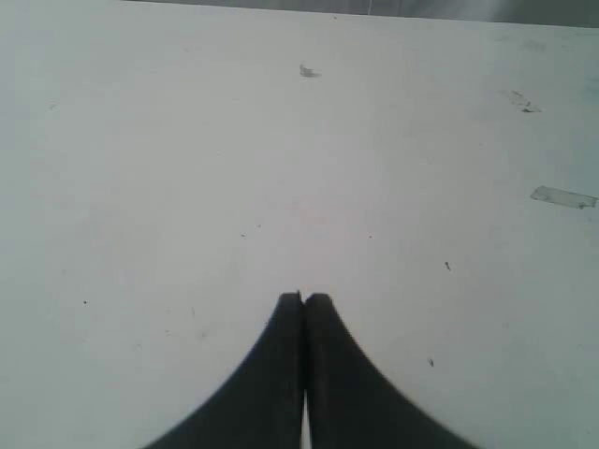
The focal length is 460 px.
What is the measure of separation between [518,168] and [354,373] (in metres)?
0.39

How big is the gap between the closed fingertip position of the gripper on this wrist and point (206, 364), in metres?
0.17

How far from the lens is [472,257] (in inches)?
13.23

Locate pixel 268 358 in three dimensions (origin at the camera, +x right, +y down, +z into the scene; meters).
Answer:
(-0.005, 0.028, 0.084)

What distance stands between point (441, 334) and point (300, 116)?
266 mm

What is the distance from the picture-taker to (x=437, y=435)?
0.204 feet

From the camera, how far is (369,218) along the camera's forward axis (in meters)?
0.36

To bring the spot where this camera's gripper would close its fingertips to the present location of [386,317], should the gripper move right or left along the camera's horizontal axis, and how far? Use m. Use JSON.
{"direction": "right", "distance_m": 0.055}

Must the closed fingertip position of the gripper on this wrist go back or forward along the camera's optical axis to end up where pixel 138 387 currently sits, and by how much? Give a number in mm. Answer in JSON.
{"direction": "forward", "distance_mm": 134}

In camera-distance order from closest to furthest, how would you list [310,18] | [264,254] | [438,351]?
1. [438,351]
2. [264,254]
3. [310,18]

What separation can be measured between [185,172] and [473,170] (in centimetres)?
25.3

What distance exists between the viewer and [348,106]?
0.49m

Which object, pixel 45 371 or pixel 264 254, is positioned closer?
pixel 45 371

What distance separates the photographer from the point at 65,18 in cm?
63.6

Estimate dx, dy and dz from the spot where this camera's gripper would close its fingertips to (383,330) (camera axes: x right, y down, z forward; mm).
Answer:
(51, 47, 168)

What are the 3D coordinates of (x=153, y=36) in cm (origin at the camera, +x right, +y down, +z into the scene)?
(-18.7, -21.7, 60.4)

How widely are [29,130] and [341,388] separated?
17.82 inches

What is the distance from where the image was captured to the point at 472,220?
1.197 ft

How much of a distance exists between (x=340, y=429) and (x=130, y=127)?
1.406 feet

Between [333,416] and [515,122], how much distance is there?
1.571 ft

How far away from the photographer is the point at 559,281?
0.32 m

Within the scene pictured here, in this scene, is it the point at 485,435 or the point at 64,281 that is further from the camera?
the point at 64,281

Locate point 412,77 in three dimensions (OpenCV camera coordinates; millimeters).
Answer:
(135, -150, 548)

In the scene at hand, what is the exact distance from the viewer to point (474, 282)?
1.048 ft

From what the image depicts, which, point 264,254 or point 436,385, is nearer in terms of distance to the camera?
point 436,385

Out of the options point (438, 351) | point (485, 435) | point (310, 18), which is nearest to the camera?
point (485, 435)

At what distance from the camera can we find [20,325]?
0.917 ft
